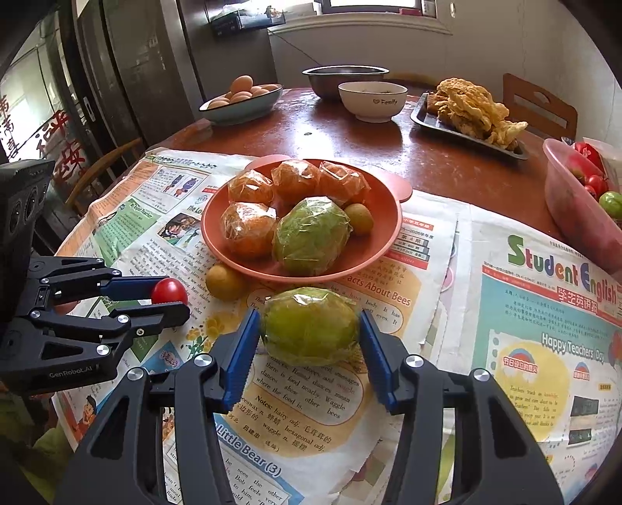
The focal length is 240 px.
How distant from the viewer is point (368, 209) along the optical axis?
18.4 cm

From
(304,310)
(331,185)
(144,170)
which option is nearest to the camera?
(304,310)

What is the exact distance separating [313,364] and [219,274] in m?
0.083

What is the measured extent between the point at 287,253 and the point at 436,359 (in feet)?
0.359

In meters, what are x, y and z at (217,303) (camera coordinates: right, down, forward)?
(-0.065, 0.034, 0.158)

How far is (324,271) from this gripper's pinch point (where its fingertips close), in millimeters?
33

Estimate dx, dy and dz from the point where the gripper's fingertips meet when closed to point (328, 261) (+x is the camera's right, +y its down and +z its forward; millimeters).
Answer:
(11, -34, 12)

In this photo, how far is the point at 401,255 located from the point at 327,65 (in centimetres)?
123.8

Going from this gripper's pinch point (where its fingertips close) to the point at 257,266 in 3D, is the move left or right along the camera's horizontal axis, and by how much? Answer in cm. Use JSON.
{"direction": "left", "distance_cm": 3.6}

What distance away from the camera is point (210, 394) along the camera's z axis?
0.211ft

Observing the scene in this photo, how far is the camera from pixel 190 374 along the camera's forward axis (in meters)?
0.067

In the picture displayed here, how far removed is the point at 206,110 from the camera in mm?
373

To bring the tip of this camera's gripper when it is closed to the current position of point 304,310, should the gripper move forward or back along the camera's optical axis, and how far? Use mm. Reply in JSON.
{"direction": "back", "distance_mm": 25}

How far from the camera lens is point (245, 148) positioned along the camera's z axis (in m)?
0.322

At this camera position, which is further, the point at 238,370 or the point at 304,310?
the point at 304,310

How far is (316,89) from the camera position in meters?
0.419

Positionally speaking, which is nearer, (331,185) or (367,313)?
(367,313)

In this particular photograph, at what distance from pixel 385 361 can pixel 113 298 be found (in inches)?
7.14

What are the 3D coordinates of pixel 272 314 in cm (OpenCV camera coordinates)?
(-1.7, 2.7, 10.7)

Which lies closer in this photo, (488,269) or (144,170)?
(488,269)

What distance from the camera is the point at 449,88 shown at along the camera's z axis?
0.888ft

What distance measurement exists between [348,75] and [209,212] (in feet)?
1.228

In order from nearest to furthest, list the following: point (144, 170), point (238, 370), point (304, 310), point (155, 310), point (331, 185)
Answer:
point (238, 370) < point (304, 310) < point (155, 310) < point (331, 185) < point (144, 170)

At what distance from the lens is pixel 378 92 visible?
1.145ft

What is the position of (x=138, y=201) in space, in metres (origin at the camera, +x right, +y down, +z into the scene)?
(-0.250, -0.082, 0.280)

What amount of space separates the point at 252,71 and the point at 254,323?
1.206m

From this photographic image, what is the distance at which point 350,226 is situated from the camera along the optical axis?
6.02 inches
